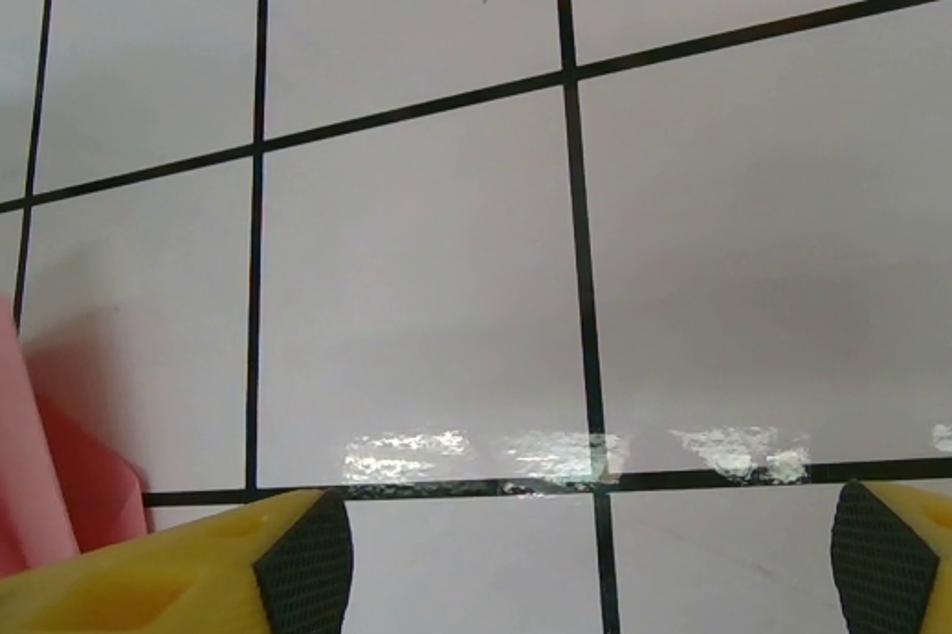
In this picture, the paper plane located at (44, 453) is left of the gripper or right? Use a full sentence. Relative to the gripper, the paper plane located at (44, 453) is on the left.
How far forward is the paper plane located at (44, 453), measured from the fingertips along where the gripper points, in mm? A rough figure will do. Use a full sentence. Ignoring sideways offset, the paper plane located at (44, 453) is ahead of the fingertips along the gripper's axis by 97 mm.
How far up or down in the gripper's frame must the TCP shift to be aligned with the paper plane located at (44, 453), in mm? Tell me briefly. The gripper should go 75 mm down.
